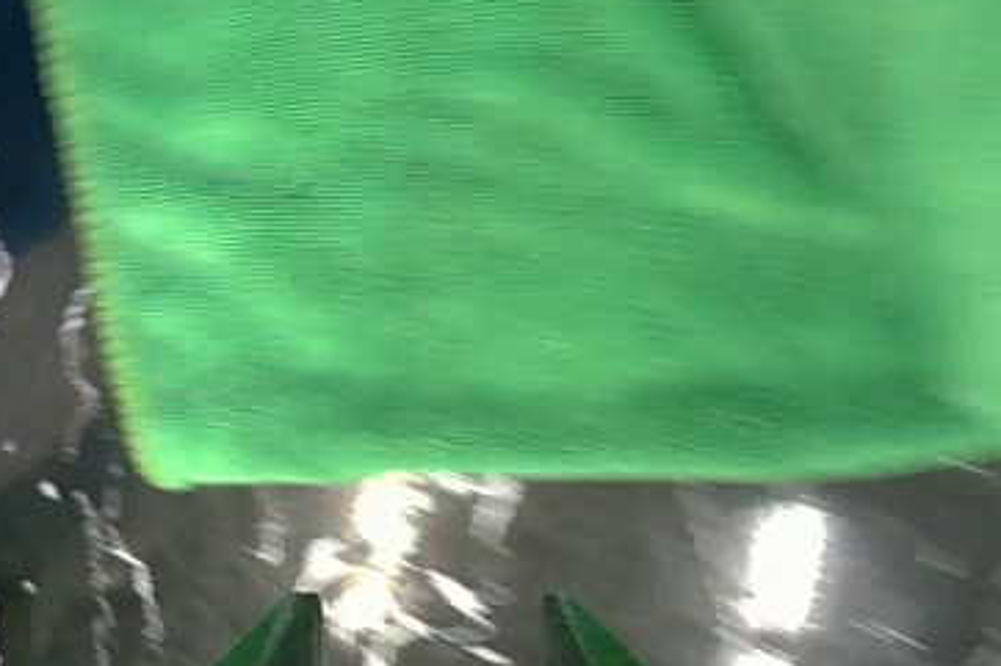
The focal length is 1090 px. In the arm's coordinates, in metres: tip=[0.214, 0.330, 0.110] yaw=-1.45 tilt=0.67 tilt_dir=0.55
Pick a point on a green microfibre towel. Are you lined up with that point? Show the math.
Green microfibre towel: pixel (529, 142)
Where the gripper would land if it went straight down: (570, 458)
Error right in the picture ≈ -0.009 m
Error up in the picture ≈ 0.066 m
Picture right, in the arm's axes = (cos(yaw), sin(yaw)) = (cos(-1.45), sin(-1.45)) = (0.121, -0.993)
Picture up, in the arm's axes = (-sin(yaw), cos(yaw)) = (0.993, 0.121)
Move = error right × picture right + error up × picture up = -0.009 × (0.121, -0.993) + 0.066 × (0.993, 0.121) = (0.064, 0.017) m
New position = tip + move = (0.214, 0.330) + (0.064, 0.017) = (0.278, 0.347) m
Length of the move = √(0.064² + 0.017²) = 0.066 m
Lined up (within 0.02 m)? 0.066 ≥ 0.02, so no
